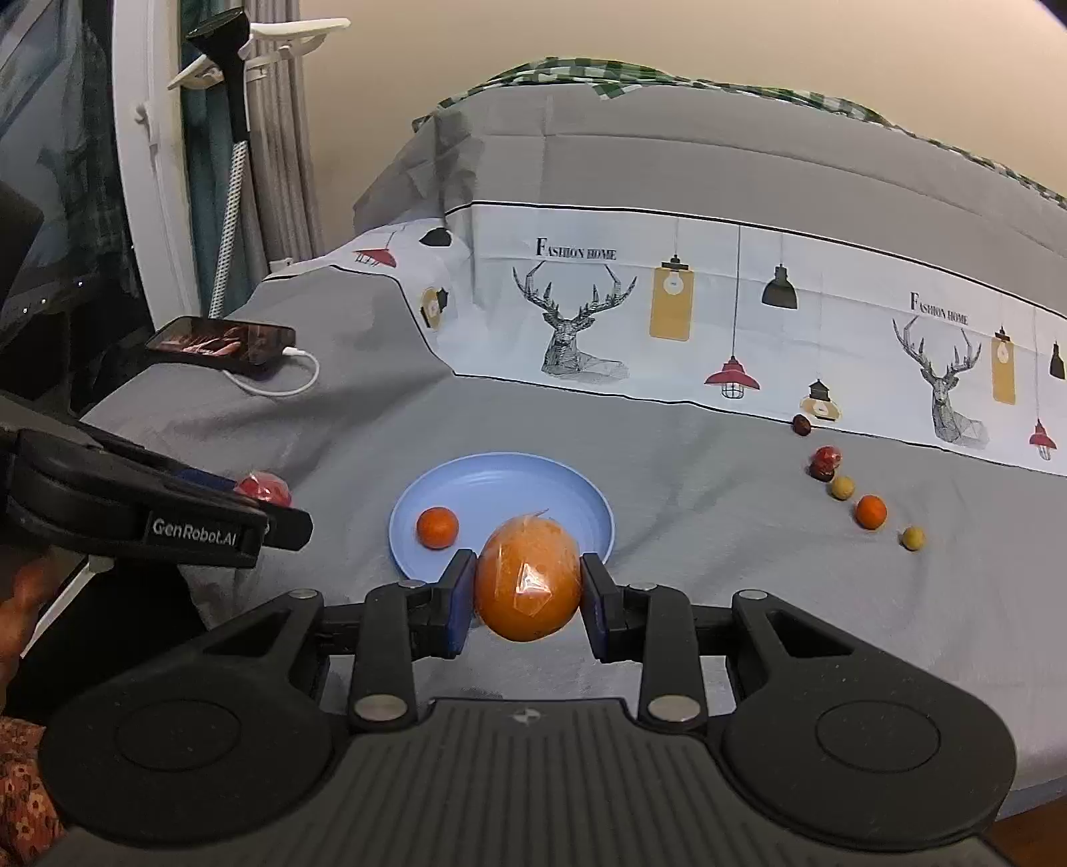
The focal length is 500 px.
**If this shot were displayed mirrored, like a selfie preview, is the phone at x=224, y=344 on the right or left of the orange fruit at x=439, y=525?**
right

**Looking at this photo's reflection in a mirror, which side of the picture is the grey cloth at x=713, y=498 on, right or left?**
left

**To drag a cursor across this photo from the orange fruit at x=439, y=525 to the phone, which way would you move the mouse, right or left?**
left

**To hide the part of the grey cloth at x=713, y=498, which half of the photo should you cover, the left or right?**
right

